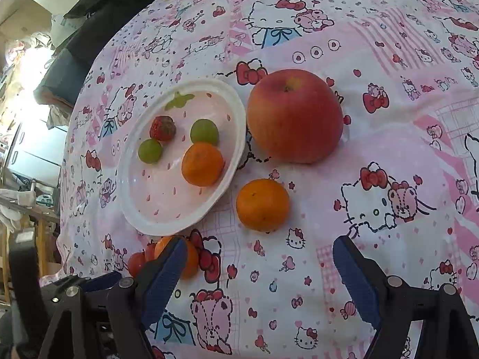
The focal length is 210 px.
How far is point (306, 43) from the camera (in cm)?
20.7
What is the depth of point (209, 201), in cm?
19.0
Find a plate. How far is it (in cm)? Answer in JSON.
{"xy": [161, 203], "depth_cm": 23.7}
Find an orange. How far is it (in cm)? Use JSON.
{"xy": [261, 202], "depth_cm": 15.9}
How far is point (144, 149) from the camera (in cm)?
24.6
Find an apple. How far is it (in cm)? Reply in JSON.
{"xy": [294, 111], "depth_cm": 14.2}
